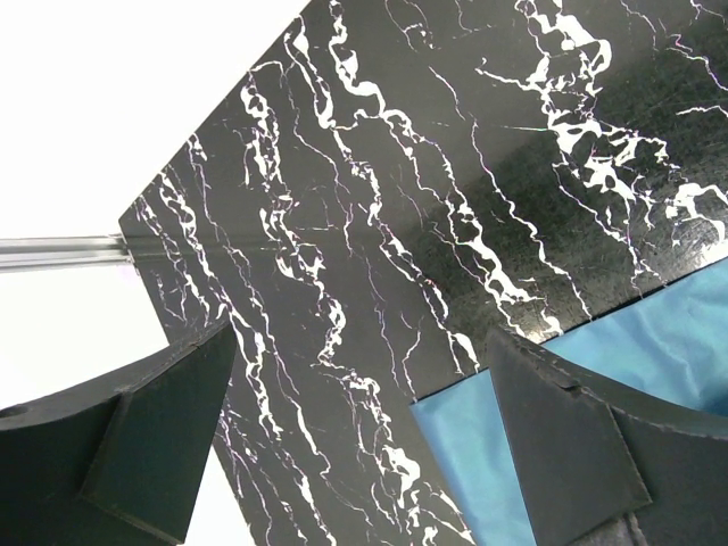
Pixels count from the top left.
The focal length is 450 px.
**Question:** Is point 108,290 out past 30 cm from the camera?
**Answer:** yep

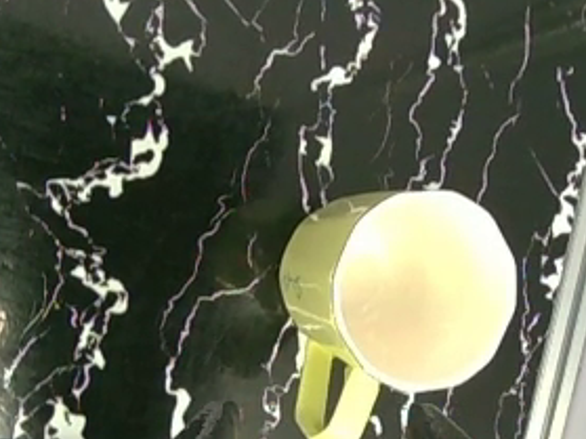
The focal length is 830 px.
**Question:** Is point 515,398 out past 40 cm from the camera?
**Answer:** yep

